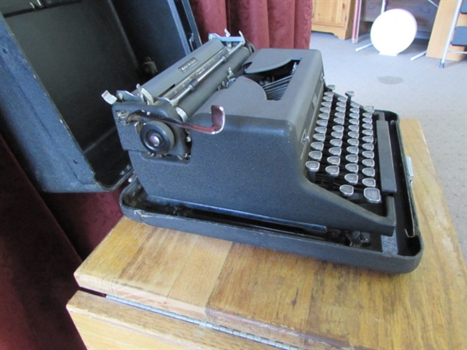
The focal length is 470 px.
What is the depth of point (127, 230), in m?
0.524
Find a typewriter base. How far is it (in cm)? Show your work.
Position in the image: (269, 234)
Opposite edges: (122, 206), (419, 262)
Apparent size = √((419 − 122)² + (262 − 206)²) = 302 px
True size ≈ 29.7 cm
Depth = focal length × true size / apparent size = 470 × 29.7 / 302 = 46.2 cm
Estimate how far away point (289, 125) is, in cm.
41.3
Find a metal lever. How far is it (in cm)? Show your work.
Position in the image: (171, 115)
Opposite edges: (114, 106), (224, 124)
Apparent size = √((224 − 114)² + (124 − 106)²) = 111 px
True size ≈ 10.4 cm
Depth = focal length × true size / apparent size = 470 × 10.4 / 111 = 44.0 cm
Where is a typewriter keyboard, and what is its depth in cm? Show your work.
Position in the image: (350, 149)
Opposite edges: (328, 85), (367, 202)
Apparent size = √((367 − 328)² + (202 − 85)²) = 123 px
True size ≈ 13.5 cm
Depth = focal length × true size / apparent size = 470 × 13.5 / 123 = 51.6 cm
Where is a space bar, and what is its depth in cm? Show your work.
Position in the image: (385, 158)
Opposite edges: (380, 120), (389, 192)
Apparent size = √((389 − 380)² + (192 − 120)²) = 73 px
True size ≈ 7.9 cm
Depth = focal length × true size / apparent size = 470 × 7.9 / 73 = 50.9 cm
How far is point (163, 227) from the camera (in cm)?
51.1
